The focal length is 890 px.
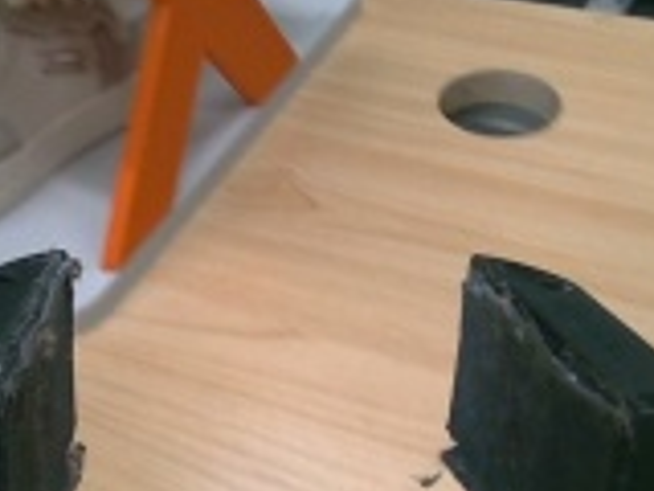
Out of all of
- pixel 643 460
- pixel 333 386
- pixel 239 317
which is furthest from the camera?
pixel 239 317

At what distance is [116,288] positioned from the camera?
30.3cm

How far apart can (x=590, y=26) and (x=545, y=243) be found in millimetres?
150

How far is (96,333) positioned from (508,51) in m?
0.23

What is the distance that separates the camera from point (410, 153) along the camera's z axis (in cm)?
36.8

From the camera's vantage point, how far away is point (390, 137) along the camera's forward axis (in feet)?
1.23

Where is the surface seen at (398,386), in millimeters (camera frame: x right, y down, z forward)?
(21, 44, 282)

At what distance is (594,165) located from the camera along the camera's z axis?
359mm

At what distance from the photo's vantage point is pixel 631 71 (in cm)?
40.4

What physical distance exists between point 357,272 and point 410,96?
11.0 centimetres

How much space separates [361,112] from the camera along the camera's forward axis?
0.39 m

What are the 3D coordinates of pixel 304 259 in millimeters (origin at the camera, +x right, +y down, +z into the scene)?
(-9, 5, 323)

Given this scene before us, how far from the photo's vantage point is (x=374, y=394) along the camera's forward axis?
28.0cm

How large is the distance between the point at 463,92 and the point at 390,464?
19.6cm

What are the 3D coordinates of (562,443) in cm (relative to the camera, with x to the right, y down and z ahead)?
(2.2, 1.9, 8.6)

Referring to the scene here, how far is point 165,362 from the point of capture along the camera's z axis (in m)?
0.29

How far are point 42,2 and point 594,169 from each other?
8.65 inches

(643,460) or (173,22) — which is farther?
(173,22)

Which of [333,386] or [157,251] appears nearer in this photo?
[333,386]

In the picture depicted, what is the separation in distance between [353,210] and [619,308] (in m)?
0.10

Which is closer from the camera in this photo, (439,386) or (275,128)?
(439,386)

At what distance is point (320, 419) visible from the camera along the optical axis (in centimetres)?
27.3

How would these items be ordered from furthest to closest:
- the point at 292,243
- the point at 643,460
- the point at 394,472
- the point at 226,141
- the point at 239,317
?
the point at 226,141 → the point at 292,243 → the point at 239,317 → the point at 394,472 → the point at 643,460
